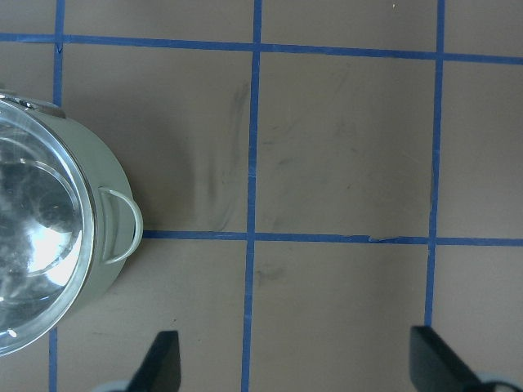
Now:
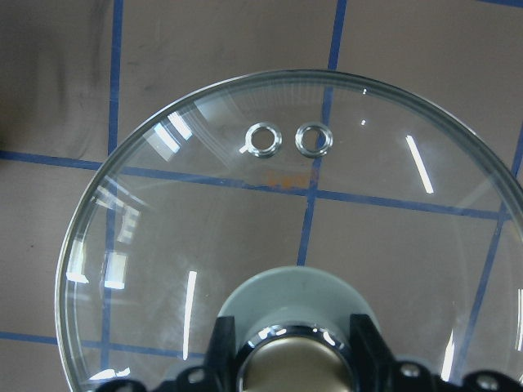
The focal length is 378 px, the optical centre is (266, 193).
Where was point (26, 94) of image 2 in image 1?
[174, 178]
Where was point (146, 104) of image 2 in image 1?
[280, 177]
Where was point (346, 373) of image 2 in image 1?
moved
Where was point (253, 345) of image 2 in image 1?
out of view
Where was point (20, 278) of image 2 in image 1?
hidden
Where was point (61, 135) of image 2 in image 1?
[205, 211]
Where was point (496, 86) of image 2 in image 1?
out of view
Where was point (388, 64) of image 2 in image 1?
[482, 123]
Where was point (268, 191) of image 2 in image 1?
[396, 242]
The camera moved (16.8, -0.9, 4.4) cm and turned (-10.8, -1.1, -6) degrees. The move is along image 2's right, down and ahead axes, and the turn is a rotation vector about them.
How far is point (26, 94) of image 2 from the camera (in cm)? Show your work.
Same point in image 1: (174, 178)
Lens distortion: small
Without the rotation = (174, 178) rotated by (10.8, 1.1, 6) degrees = (185, 96)
Shift in x = 185 − 26 = 159 px
Pixels from centre = 185 − 266 = -81 px
Depth = (focal length × move right − pixels from centre × move ahead) ÷ shift = (378 × 16.8 − (-81) × 4.4) ÷ 159 = (6350.4 − (-356.4)) ÷ 159 = 6706.8 ÷ 159 = 42.2 cm
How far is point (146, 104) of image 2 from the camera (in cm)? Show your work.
Same point in image 1: (280, 177)
Lens distortion: small
Without the rotation = (280, 177) rotated by (10.8, 1.1, 6) degrees = (293, 106)
Shift in x = 293 − 146 = 147 px
Pixels from centre = 293 − 266 = 27 px
Depth = (focal length × move right − pixels from centre × move ahead) ÷ shift = (378 × 16.8 − 27 × 4.4) ÷ 147 = (6350.4 − 118.8) ÷ 147 = 6231.6 ÷ 147 = 42.4 cm
